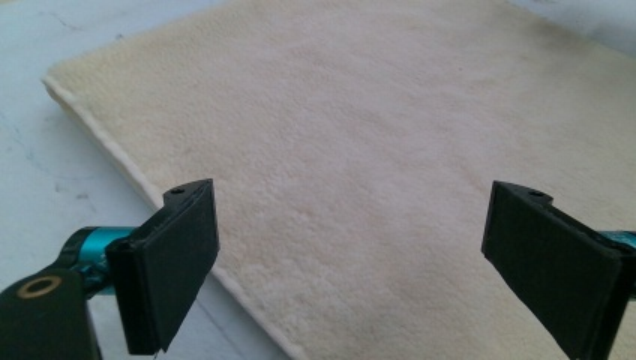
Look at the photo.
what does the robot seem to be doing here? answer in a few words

reaching toward a fluffy cloth

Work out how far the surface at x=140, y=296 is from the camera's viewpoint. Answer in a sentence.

The camera depth at the surface at x=140, y=296 is 0.062 m.

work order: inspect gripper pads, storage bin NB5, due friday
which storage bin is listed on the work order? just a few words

bin NB5

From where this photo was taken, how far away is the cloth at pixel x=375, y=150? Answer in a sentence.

The camera depth at the cloth at pixel x=375, y=150 is 0.201 m.

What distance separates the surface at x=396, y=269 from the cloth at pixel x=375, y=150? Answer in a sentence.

A straight line from the surface at x=396, y=269 to the cloth at pixel x=375, y=150 would be 0.075 m long.

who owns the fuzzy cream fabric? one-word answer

unknown

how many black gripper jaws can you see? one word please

two

